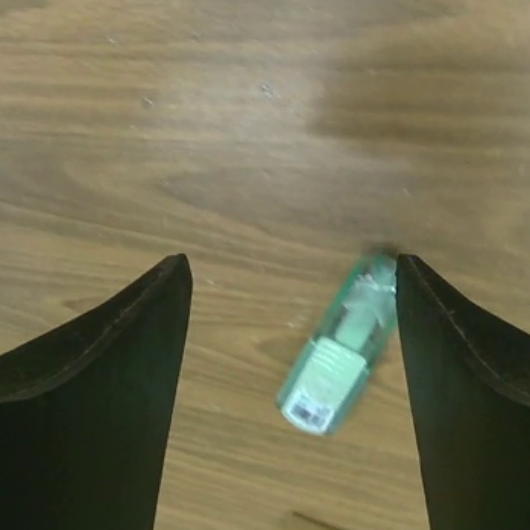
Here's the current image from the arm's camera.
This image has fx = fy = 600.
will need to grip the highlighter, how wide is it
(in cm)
2.4
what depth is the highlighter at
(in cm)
21.0
